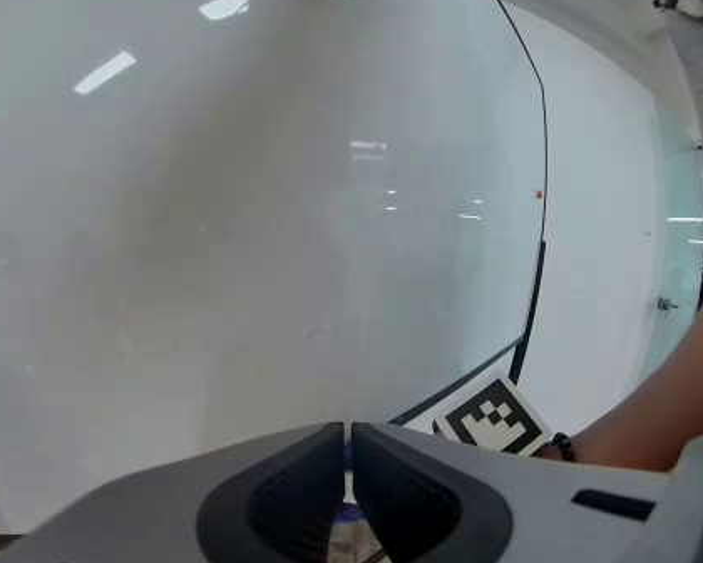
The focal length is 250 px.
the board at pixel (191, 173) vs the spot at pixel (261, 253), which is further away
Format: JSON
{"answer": "spot at pixel (261, 253)"}

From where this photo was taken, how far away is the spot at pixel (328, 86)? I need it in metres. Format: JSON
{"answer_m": 0.163}

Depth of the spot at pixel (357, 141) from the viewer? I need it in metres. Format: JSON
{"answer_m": 0.189}

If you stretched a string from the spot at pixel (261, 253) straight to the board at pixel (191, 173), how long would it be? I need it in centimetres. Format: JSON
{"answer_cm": 6.2}

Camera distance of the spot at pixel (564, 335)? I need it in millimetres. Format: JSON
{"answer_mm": 1039}

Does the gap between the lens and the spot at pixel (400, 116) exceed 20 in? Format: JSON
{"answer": false}

